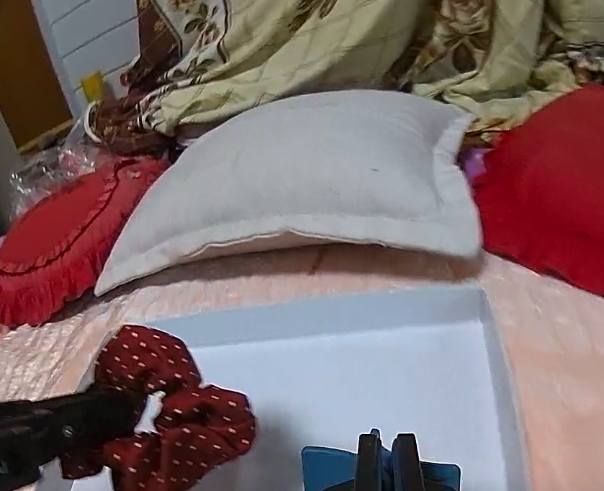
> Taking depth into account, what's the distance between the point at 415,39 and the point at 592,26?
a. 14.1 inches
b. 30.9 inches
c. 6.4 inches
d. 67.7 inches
a
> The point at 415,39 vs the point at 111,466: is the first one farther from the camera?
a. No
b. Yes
b
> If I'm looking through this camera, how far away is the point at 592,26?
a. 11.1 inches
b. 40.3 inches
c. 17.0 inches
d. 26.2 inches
d
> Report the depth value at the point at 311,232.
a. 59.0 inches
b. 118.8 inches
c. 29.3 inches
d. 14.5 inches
d
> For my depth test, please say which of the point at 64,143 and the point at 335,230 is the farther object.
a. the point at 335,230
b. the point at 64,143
b
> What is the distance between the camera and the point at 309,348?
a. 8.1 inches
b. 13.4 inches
b
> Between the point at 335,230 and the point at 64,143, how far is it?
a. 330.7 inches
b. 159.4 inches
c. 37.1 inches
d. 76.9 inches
c
